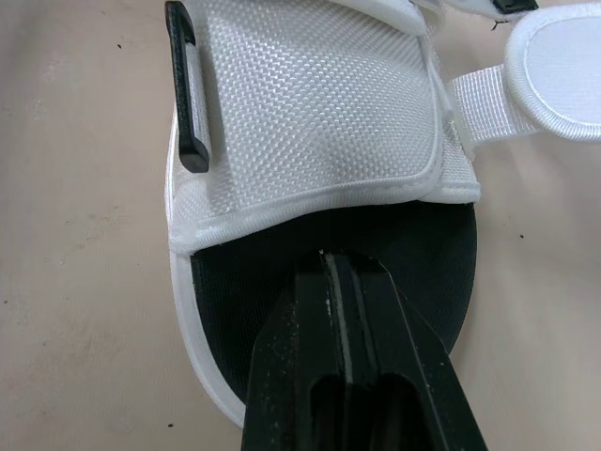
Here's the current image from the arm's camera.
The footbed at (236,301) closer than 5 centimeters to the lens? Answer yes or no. no
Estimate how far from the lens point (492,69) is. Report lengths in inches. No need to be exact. It's roughly 5 inches from the lens.
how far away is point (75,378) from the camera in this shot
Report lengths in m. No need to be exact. Estimated at 0.09 meters.
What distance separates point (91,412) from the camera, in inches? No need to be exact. Approximately 3 inches.
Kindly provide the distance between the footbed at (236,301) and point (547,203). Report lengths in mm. Roughly 144 millimeters in a straight line.
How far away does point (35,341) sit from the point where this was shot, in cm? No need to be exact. Depth: 9 centimeters.
